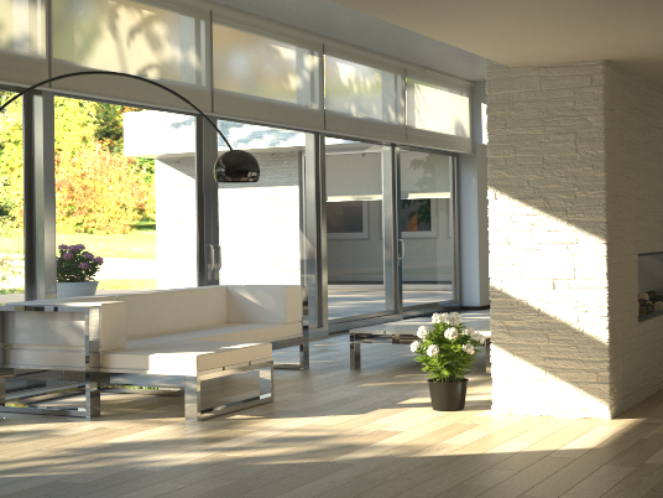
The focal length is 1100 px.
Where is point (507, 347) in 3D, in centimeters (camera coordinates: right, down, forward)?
(99, 56, 613)

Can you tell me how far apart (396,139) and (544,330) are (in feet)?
22.2

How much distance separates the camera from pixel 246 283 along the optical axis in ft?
33.1

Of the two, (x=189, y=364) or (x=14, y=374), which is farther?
(x=14, y=374)

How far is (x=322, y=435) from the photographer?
570cm

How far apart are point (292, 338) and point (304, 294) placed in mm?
375

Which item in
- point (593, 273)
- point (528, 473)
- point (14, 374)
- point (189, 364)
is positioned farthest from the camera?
point (14, 374)

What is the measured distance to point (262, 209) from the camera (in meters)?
10.3

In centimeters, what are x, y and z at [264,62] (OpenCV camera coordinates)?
(-62, -172, 1023)

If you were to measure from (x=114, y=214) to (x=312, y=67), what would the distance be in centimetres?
319

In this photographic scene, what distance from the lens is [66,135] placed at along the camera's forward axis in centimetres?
815

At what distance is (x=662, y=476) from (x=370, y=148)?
8.21m

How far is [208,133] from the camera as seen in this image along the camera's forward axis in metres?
9.53

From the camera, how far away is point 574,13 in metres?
4.57

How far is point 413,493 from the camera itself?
435cm

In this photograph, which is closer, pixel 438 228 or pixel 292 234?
pixel 292 234

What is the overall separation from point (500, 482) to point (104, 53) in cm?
518

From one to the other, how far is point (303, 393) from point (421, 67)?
6723 millimetres

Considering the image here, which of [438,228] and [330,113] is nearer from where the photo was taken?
[330,113]

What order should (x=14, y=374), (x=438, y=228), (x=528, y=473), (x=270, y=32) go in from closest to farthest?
(x=528, y=473), (x=14, y=374), (x=270, y=32), (x=438, y=228)

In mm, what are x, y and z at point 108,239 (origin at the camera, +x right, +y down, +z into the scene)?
(-1674, -73, 8525)

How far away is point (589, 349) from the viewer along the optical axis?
5.89 m

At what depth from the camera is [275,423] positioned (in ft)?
20.1
